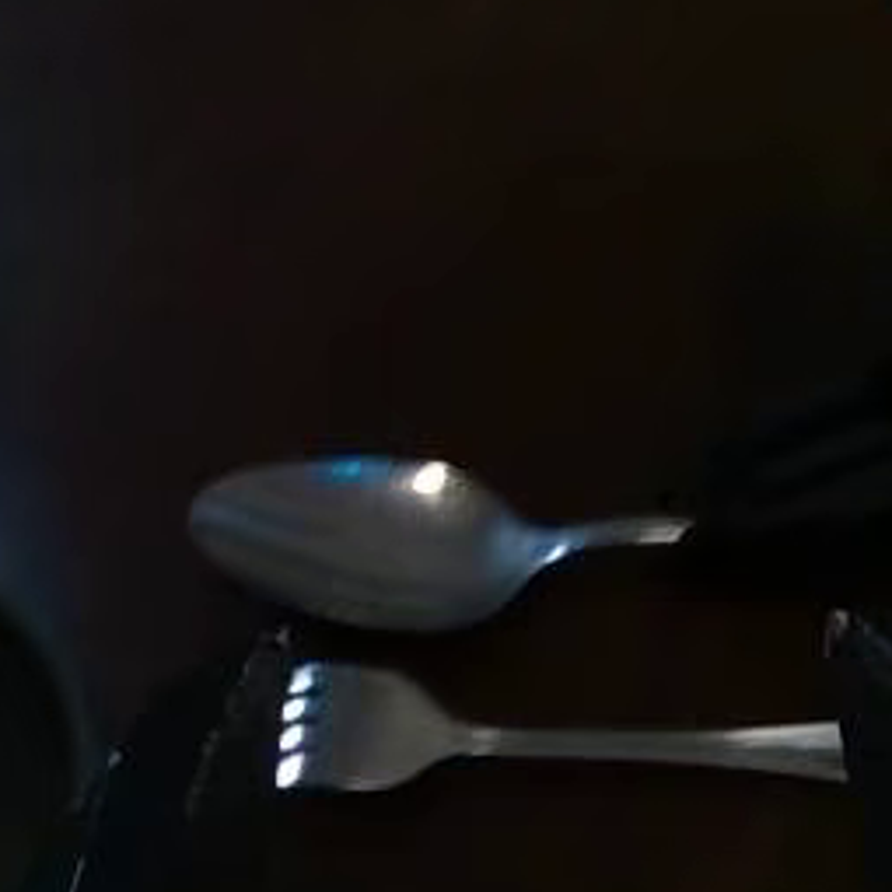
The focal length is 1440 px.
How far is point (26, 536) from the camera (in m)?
0.309
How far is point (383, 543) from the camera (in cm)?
27.8
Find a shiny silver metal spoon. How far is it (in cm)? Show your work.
Pixel: (358, 540)
Opposite edges: (429, 630), (444, 462)
Size in the image = sqrt((444 - 429)^2 + (630 - 462)^2) = 169 px
Real size ≈ 3.4 cm
Depth = focal length * real size / size in the image = 1440 * 3.4 / 169 = 29.0 cm
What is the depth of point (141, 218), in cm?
36.8
